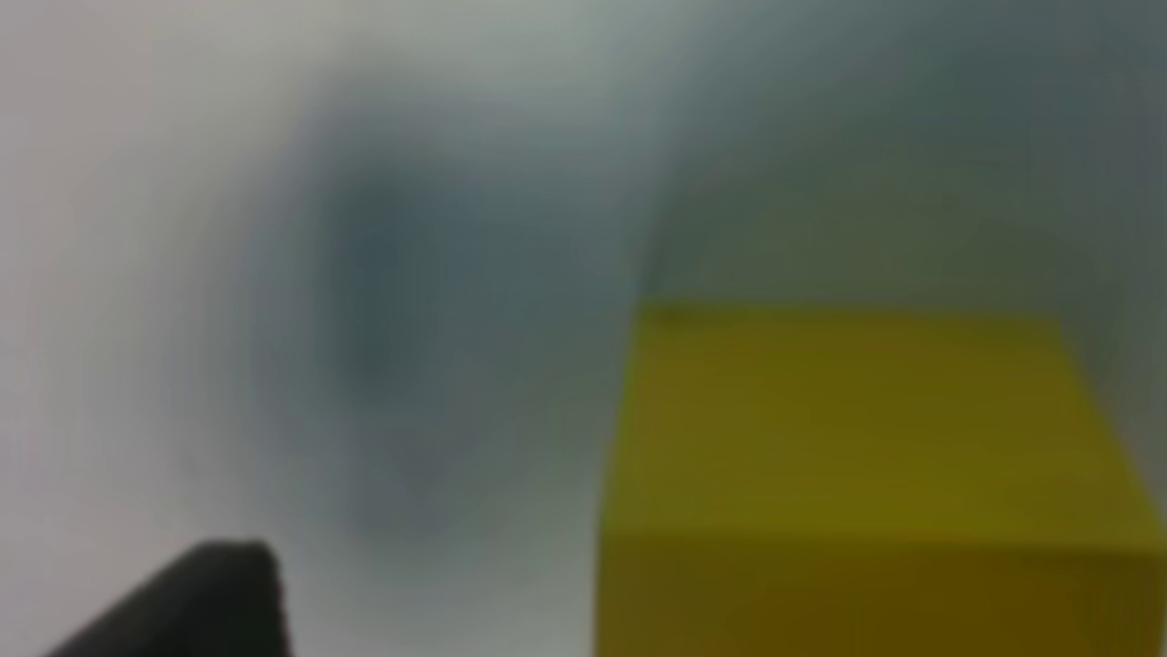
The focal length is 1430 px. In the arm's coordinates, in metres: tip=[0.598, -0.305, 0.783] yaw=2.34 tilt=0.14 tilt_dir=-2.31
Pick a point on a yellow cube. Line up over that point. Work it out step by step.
Yellow cube: pixel (877, 561)
Going straight down, the gripper lands at: (790, 589)
Error right in the picture ≈ 0.005 m
Error up in the picture ≈ 0.012 m
Picture right, in the arm's axes = (cos(yaw), sin(yaw)) = (cos(2.34), sin(2.34)) = (-0.696, 0.718)
Picture up, in the arm's axes = (-sin(yaw), cos(yaw)) = (-0.718, -0.696)
Move = error right × picture right + error up × picture up = 0.005 × (-0.696, 0.718) + 0.012 × (-0.718, -0.696) = (-0.012, -0.005) m
New position = tip + move = (0.598, -0.305) + (-0.012, -0.005) = (0.586, -0.310) m
Distance to move = √((-0.012)² + (-0.005)²) = 0.013 m
Lined up before moving (within 0.02 m)? 0.013 < 0.02, so yes
